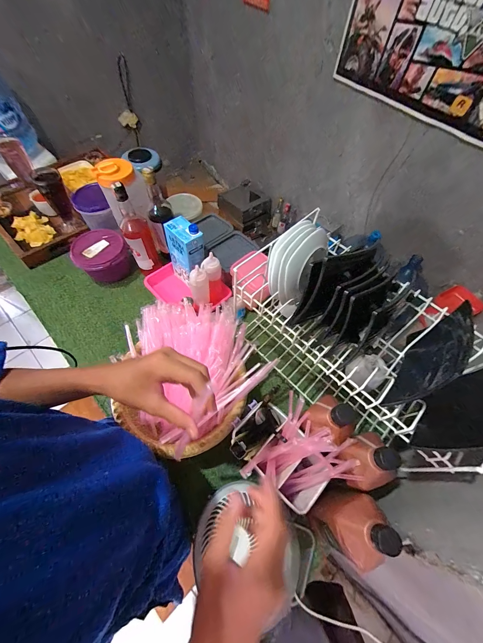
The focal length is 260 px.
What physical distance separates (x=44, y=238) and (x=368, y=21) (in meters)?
1.586

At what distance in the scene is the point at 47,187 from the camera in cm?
76.6

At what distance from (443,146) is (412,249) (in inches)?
18.74

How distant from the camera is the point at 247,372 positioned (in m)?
0.530

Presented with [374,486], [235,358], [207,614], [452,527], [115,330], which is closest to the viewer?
[207,614]

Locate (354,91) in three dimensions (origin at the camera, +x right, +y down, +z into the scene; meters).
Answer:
(0.575, -1.171, 1.310)

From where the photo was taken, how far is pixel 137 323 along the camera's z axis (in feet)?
1.914

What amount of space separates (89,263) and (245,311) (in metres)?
0.466

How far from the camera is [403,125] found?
1.227 meters

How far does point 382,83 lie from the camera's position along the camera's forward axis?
1.181 m

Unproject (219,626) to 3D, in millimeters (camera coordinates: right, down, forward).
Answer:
(-16, 229, 193)

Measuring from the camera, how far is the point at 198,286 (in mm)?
656

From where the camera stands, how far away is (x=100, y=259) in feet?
2.436

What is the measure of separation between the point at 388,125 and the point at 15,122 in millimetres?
1979

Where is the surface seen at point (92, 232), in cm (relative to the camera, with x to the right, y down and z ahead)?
(-45.2, -27.2, 78.3)

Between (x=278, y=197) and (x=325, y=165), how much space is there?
39.1 centimetres

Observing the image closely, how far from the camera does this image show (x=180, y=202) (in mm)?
834

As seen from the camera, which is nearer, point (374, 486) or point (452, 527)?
point (452, 527)

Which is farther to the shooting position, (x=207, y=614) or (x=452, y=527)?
(x=452, y=527)

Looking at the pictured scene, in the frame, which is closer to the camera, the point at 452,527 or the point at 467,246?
the point at 452,527

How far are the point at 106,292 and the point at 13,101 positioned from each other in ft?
4.344

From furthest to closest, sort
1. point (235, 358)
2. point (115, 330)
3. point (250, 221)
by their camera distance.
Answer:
1. point (250, 221)
2. point (115, 330)
3. point (235, 358)

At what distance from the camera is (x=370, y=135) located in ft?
4.497
